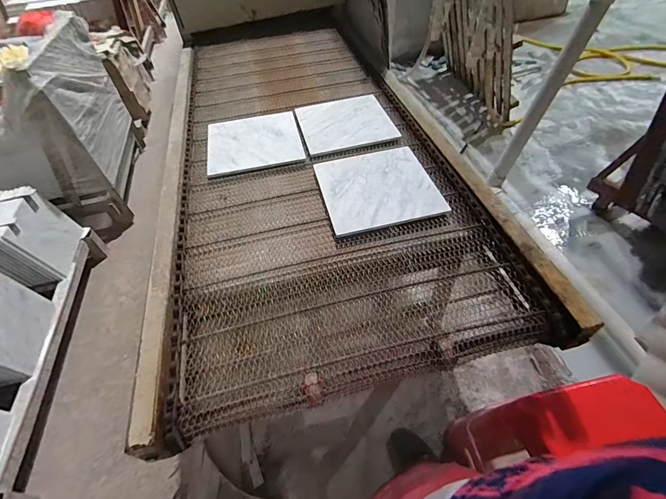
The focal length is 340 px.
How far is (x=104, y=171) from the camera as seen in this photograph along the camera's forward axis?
1.715 m

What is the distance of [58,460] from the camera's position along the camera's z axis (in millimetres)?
1197

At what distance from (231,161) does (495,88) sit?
1.961 meters

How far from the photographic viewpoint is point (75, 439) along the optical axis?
124.6cm

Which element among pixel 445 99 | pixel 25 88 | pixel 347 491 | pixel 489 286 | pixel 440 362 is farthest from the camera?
pixel 445 99

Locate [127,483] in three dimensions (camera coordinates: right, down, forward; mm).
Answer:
(-681, 775, 1129)

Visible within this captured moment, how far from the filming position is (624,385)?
31.05 inches

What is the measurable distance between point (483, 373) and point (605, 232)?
969 mm

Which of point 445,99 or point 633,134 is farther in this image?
point 445,99

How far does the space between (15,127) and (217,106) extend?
35.60 inches

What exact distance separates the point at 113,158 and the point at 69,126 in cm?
31.5

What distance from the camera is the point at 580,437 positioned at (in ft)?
2.515

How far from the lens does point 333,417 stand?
1.226 metres

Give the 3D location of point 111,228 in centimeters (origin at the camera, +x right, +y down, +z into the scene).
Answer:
(-117.4, -11.3, 181.0)

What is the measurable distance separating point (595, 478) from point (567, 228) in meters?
1.854

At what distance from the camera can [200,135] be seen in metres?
1.169

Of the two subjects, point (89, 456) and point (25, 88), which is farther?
point (25, 88)

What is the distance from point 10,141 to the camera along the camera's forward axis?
1.466 metres

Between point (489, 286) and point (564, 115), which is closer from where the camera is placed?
point (489, 286)

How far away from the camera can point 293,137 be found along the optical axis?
44.09 inches

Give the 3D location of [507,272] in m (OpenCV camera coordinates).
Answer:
(0.383, 0.051, 0.750)

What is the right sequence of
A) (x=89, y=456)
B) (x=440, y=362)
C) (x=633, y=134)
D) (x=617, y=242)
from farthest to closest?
(x=633, y=134)
(x=617, y=242)
(x=89, y=456)
(x=440, y=362)

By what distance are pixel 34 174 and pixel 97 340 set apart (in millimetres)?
831
